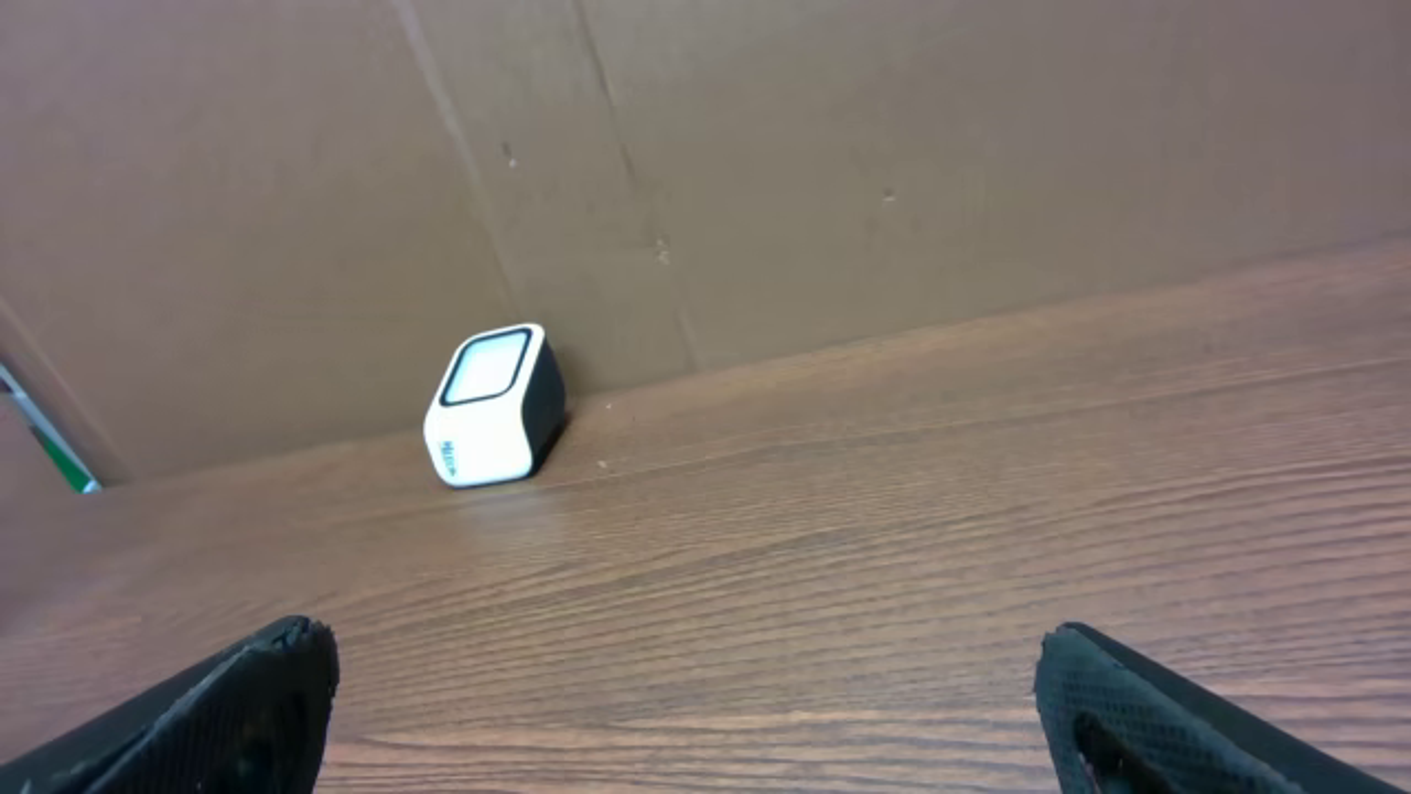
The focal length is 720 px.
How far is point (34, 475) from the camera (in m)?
0.914
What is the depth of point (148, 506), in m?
0.771
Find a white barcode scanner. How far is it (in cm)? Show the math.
Pixel: (492, 426)
Edge pixels: (425, 420), (564, 392)
Size in the image = √((564 − 425)² + (420 − 392)²) = 142 px
Physical size ≈ 11.8 cm
Depth = focal length × physical size ÷ size in the image = 720 × 11.8 ÷ 142 = 59.8 cm
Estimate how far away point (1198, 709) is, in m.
0.069
